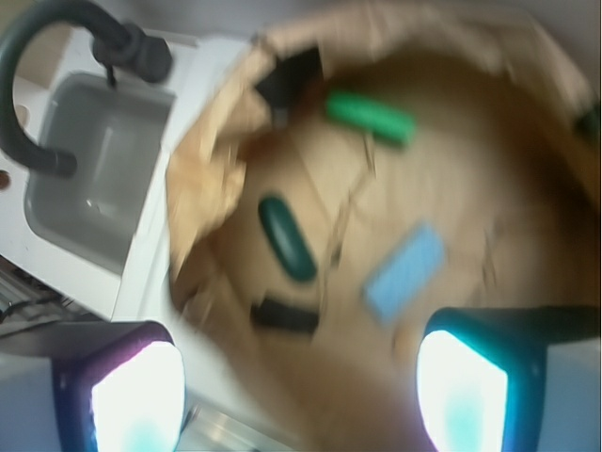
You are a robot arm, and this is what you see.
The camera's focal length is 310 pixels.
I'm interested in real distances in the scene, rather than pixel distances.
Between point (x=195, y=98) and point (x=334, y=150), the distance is 12.5 centimetres.
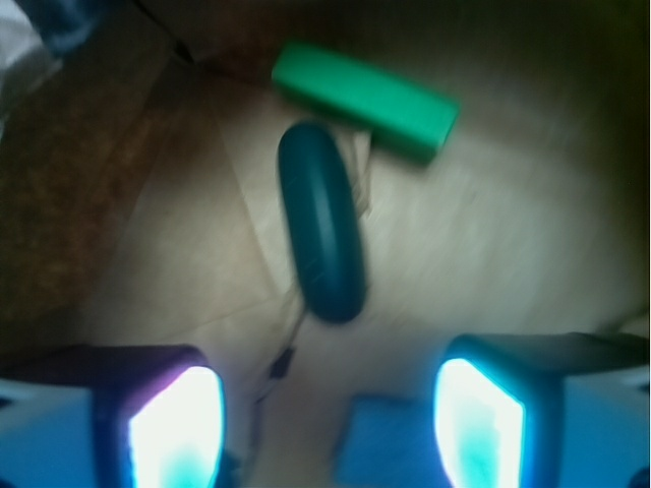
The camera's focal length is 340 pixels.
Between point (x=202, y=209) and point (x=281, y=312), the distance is 5.2 centimetres.
